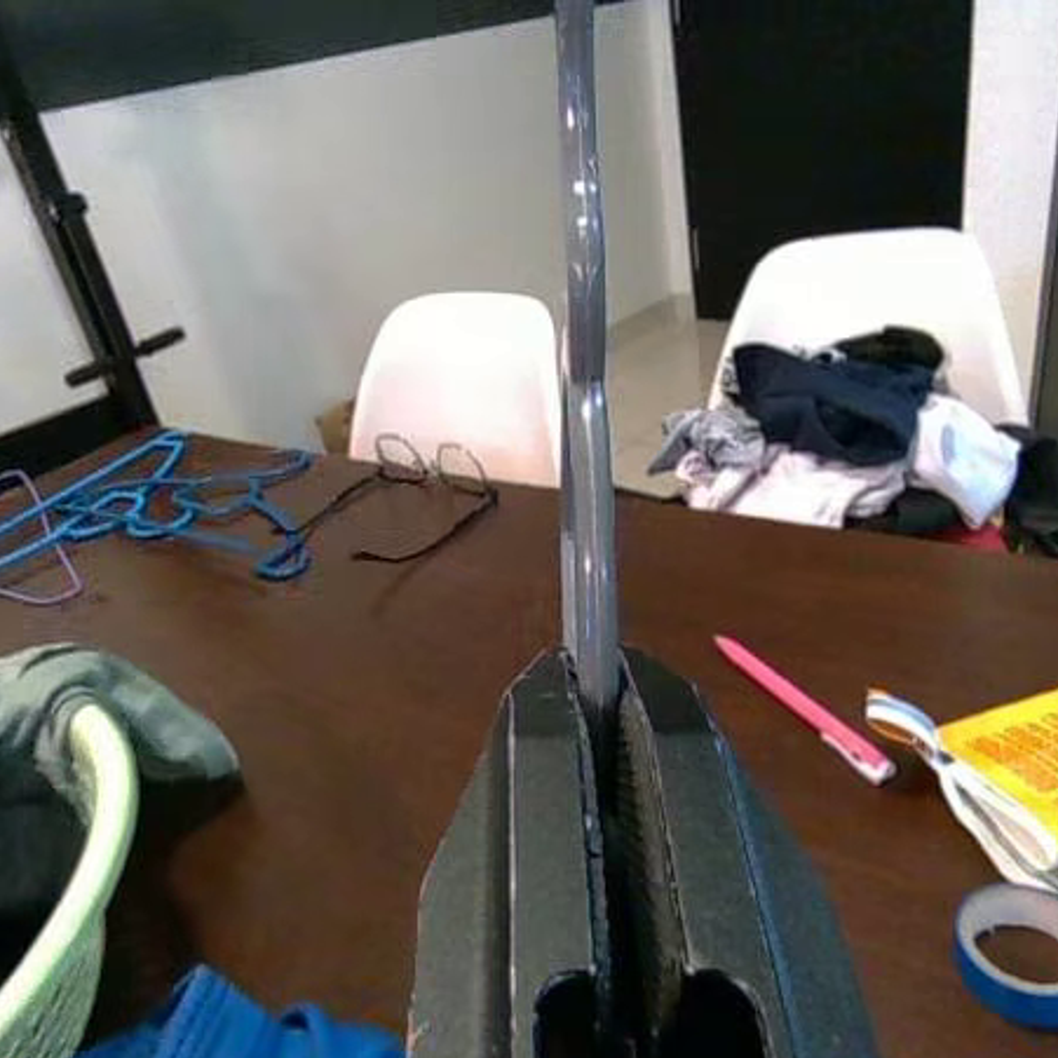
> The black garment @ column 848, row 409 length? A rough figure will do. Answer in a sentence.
Based on the photo, the length of the black garment @ column 848, row 409 is estimated at 19 centimeters.
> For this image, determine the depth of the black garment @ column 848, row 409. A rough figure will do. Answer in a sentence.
The black garment @ column 848, row 409 has a depth from the camera of 90 centimeters.
